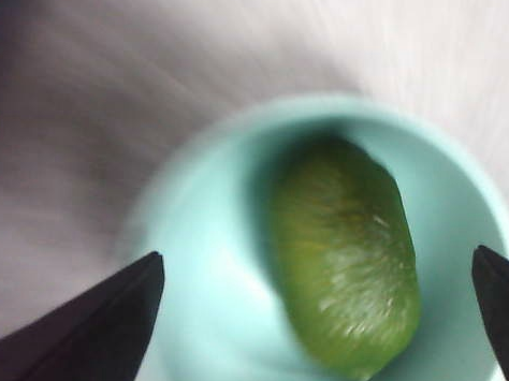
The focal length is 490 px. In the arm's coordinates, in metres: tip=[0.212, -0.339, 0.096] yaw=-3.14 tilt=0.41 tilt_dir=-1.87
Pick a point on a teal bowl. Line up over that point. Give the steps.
Teal bowl: pixel (217, 318)
Spot straight below the gripper: (310, 241)
Error right in the picture ~ -0.032 m
Error up in the picture ~ -0.036 m
Picture right, in the arm's axes = (cos(yaw), sin(yaw)) = (cos(-3.14), sin(-3.14)) = (-1.000, -0.002)
Picture up, in the arm's axes = (-sin(yaw), cos(yaw)) = (0.002, -1.000)
Move = error right * picture right + error up * picture up = -0.032 * (-1.000, -0.002) + (-0.036) * (0.002, -1.000) = (0.032, 0.036) m
Target = tip + move = (0.212, -0.339) + (0.032, 0.036) = (0.244, -0.303) m
Distance to move = sqrt(0.032**2 + 0.036**2) = 0.048 m
Lined up before the move (within 0.02 m)? 0.048 >= 0.02, so no
